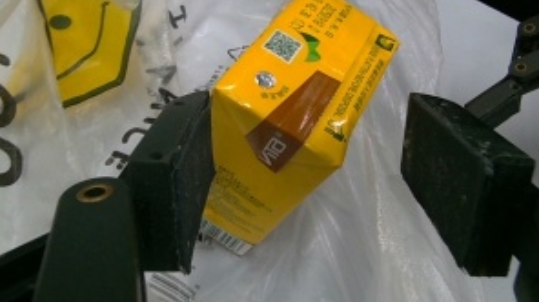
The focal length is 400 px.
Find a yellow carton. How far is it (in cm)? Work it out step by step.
Location: (294, 90)
Edges: (227, 70), (337, 169)
Size in pixels = √((337 − 227)² + (169 − 70)²) = 148 px
True size ≈ 3.9 cm
Distance = focal length × true size / size in pixels = 400 × 3.9 / 148 = 10.5 cm
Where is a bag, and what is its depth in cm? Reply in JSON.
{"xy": [350, 271], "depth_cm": 19.6}
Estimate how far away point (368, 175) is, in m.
0.21
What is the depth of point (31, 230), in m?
0.16
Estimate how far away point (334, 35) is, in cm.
12.4
